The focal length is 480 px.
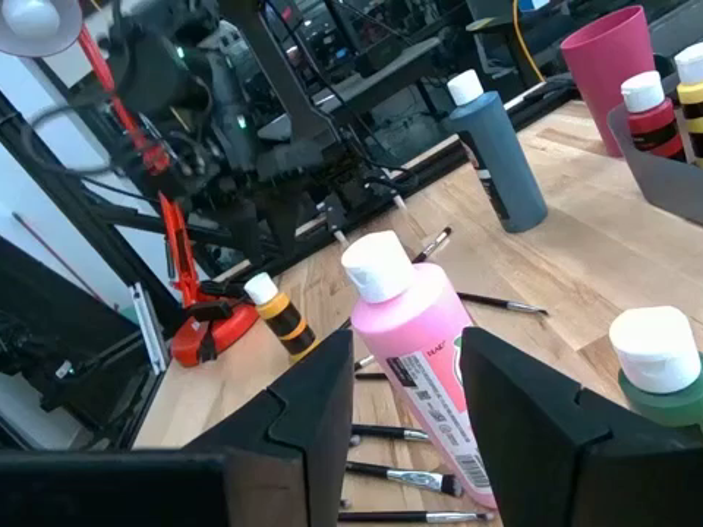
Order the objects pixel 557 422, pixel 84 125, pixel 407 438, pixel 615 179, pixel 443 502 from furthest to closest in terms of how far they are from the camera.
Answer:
pixel 84 125
pixel 615 179
pixel 407 438
pixel 443 502
pixel 557 422

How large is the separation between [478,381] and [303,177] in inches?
14.92

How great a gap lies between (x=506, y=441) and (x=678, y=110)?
0.44 m

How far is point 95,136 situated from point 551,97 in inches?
130.39

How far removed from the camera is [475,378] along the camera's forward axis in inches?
3.63

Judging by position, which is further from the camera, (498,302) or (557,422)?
(498,302)

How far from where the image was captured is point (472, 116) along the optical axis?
436mm

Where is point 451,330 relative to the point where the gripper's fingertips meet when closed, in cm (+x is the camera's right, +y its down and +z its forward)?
(3.0, 1.1, 9.9)

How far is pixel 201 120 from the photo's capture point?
1.446ft

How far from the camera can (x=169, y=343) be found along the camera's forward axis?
74.0 centimetres

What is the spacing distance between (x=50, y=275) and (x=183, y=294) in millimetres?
2949

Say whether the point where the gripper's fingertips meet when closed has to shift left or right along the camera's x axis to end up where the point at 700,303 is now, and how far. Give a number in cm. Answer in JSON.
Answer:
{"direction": "right", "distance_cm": 20.8}

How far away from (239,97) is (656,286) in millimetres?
389

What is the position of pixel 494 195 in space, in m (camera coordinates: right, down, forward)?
(0.147, -0.070, 0.480)

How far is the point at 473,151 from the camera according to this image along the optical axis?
460 mm

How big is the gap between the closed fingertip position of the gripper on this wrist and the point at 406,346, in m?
0.10

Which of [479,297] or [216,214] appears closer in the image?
[479,297]

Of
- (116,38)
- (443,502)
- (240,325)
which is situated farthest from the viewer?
(240,325)

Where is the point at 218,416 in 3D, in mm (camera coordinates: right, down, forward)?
(-140, 163, 507)

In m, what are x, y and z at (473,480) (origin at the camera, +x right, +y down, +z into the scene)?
(0.064, 0.113, 0.243)

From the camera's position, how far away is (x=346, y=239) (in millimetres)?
751

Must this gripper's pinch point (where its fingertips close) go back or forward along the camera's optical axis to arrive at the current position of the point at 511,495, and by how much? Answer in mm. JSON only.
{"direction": "back", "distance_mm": 31}

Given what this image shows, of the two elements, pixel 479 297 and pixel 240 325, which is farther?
pixel 240 325

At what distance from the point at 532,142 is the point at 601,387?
18.74 inches

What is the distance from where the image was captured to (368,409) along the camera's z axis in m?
0.39

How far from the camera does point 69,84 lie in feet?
10.77

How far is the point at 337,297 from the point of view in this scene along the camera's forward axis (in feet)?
1.95
